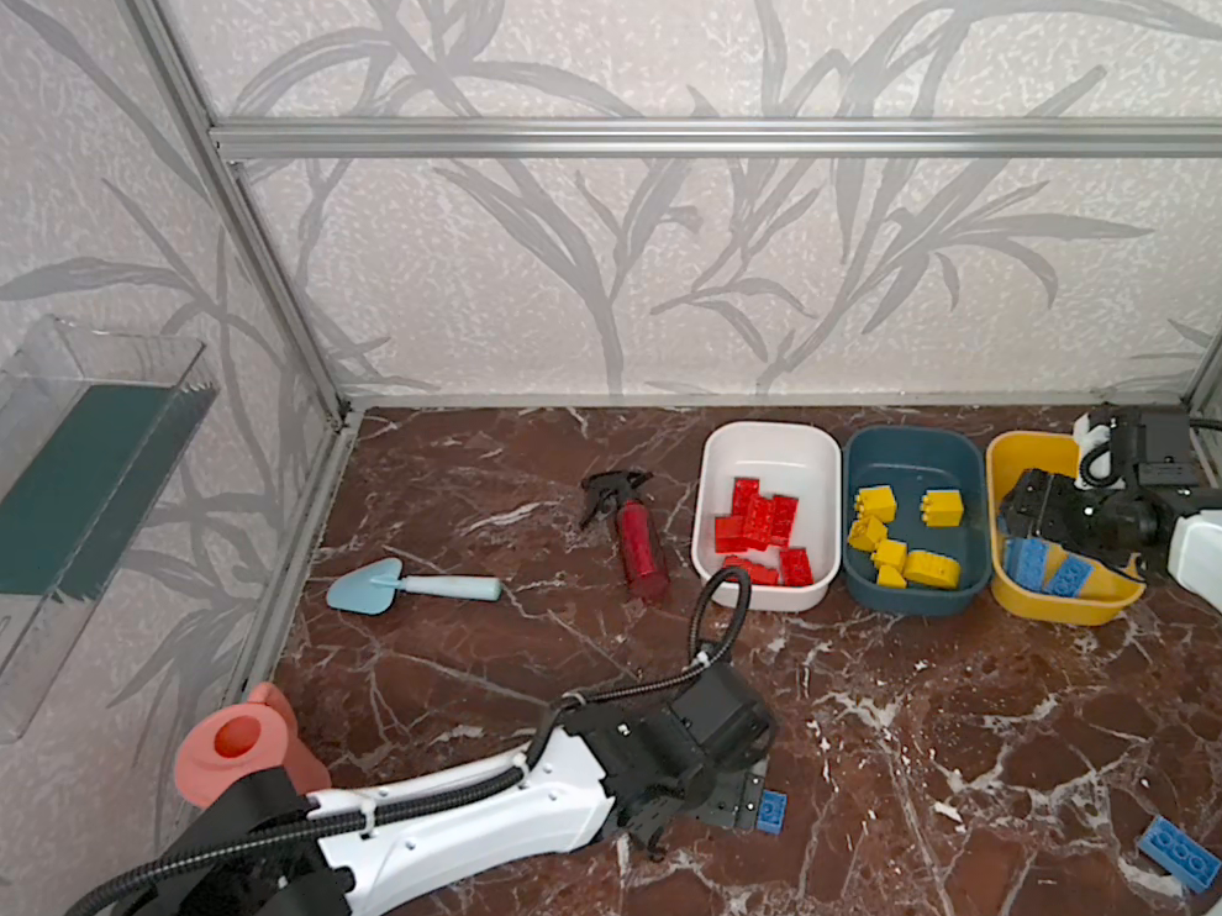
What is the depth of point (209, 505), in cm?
99.5
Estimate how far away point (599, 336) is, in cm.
119.9
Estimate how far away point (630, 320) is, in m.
1.177
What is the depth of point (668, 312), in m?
1.167
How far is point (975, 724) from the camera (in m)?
0.943
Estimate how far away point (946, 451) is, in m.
1.094
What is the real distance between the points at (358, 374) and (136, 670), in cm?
48.9
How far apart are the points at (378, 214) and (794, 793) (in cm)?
79.0
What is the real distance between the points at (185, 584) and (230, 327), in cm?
29.6
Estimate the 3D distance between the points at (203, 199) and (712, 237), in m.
0.558
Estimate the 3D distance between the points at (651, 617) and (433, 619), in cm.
24.6
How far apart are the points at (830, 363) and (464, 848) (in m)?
0.863
